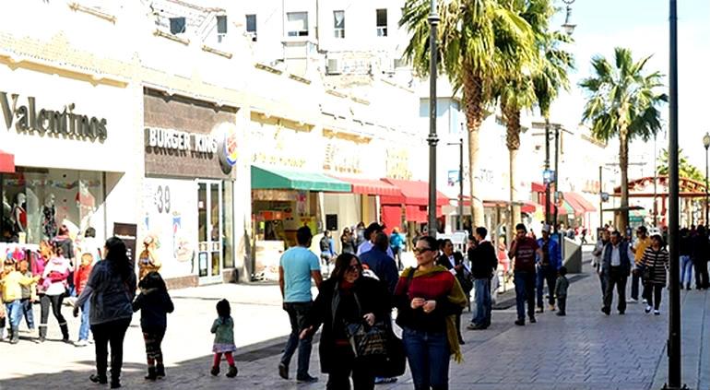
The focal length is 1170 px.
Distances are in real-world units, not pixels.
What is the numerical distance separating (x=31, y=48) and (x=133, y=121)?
4507 millimetres

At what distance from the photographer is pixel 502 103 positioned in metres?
41.8

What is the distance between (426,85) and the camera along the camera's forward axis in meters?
57.9

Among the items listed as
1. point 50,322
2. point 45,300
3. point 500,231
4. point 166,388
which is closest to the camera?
point 166,388

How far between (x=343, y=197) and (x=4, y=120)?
940 inches

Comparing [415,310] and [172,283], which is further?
[172,283]

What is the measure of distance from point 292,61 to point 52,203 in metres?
22.3

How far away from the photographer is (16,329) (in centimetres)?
1794

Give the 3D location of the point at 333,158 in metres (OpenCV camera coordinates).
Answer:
(-0.80, -1.35, 42.88)

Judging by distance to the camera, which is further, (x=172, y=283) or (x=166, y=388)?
(x=172, y=283)

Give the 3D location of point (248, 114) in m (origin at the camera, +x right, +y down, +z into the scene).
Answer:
(-3.22, -2.43, 35.34)

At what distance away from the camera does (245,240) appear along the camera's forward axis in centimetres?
3512

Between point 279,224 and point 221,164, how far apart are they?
6.88 meters

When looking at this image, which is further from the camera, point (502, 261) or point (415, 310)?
point (502, 261)

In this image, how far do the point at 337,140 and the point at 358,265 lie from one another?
34.1m

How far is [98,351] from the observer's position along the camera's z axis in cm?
1346

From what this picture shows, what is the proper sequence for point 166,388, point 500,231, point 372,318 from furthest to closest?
point 500,231 → point 166,388 → point 372,318

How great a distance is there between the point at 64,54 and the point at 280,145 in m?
13.2

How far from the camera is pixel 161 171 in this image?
2997 centimetres

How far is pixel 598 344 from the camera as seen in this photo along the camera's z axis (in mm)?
17328

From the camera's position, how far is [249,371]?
1495 centimetres

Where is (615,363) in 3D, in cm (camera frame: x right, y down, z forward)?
(332, 215, 1490)

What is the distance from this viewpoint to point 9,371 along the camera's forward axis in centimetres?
1477
